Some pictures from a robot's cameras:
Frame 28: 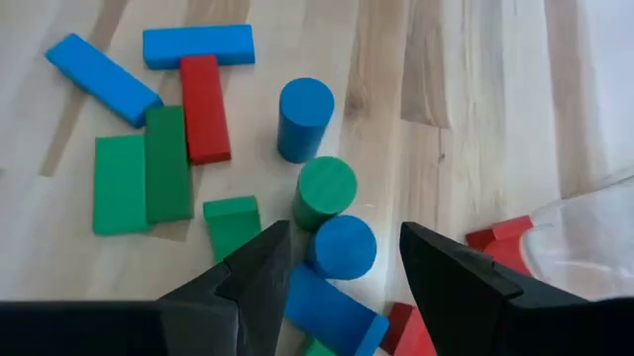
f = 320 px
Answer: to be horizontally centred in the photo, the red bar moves right.
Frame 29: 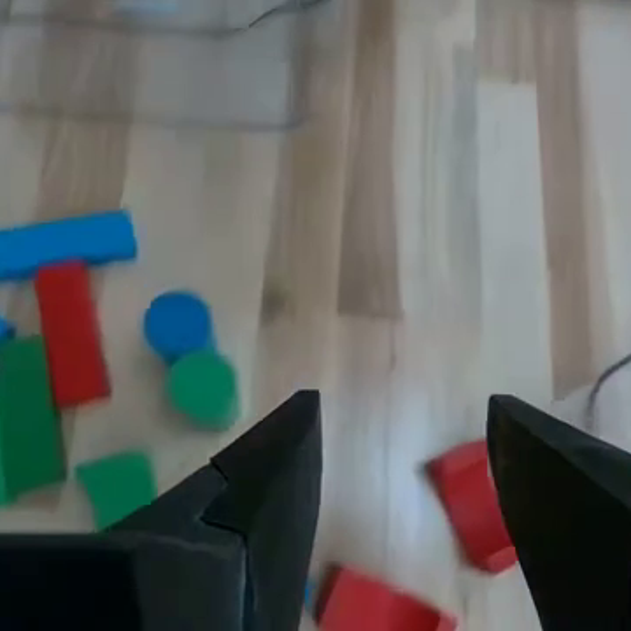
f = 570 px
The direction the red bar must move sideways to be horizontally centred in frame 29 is right.
